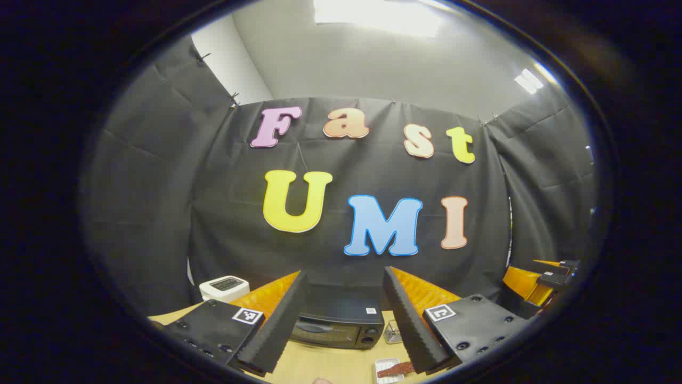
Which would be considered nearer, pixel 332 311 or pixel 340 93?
pixel 332 311

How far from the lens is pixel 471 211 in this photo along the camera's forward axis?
759 mm

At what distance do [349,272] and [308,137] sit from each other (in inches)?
32.22

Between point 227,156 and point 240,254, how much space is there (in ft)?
2.145

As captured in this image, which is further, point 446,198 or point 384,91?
point 384,91

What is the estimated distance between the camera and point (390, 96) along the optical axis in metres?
2.116

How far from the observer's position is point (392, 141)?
841 millimetres

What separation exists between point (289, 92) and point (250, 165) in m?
2.352

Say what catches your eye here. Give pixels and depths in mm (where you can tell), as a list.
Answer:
- black electric oven (339, 322): 354 mm
- wooden table (330, 368)
- white toaster (224, 288)

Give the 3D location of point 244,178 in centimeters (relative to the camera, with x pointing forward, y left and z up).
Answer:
(81.3, 52.9, 10.8)

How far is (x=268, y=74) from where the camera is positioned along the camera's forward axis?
1844 millimetres

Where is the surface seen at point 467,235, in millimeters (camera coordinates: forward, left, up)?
(726, -684, -245)

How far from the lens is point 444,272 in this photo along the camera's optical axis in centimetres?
68.7

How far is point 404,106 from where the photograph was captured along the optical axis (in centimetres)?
90.7

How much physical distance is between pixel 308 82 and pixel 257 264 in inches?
108.64

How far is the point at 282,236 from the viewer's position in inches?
29.39

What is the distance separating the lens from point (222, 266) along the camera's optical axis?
0.716m

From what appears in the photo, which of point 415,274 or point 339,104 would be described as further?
point 339,104
